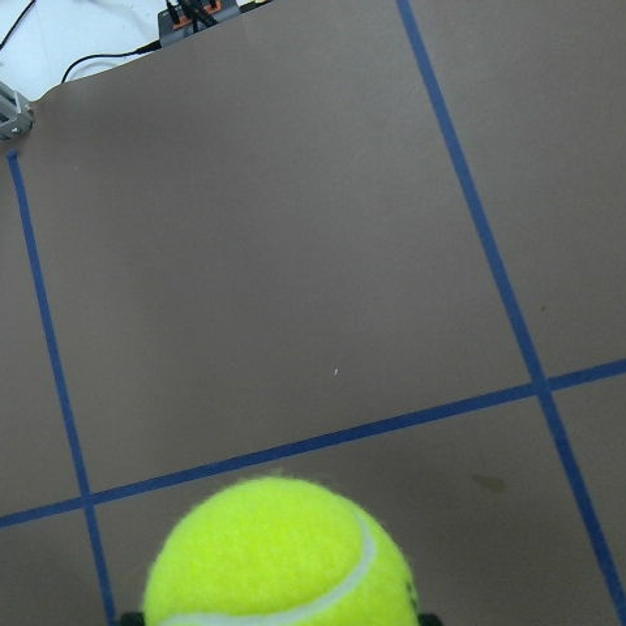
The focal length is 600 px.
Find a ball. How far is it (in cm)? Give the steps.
Pixel: (277, 551)
Edge pixels: (161, 551), (399, 551)
Apparent size = 399 - 161 = 238 px
Actual size: about 5.7 cm
Depth = focal length * actual size / apparent size = 600 * 5.7 / 238 = 14.4 cm
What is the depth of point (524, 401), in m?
0.46
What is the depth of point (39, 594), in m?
0.55
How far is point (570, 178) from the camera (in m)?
0.47
